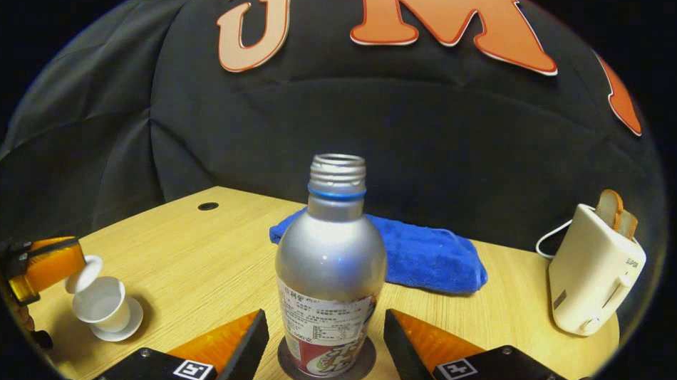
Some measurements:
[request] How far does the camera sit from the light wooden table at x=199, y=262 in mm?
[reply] 260 mm
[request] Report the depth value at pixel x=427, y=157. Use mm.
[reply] 326 mm
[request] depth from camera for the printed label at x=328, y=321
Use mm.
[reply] 87 mm
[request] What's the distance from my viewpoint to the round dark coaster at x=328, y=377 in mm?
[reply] 114 mm
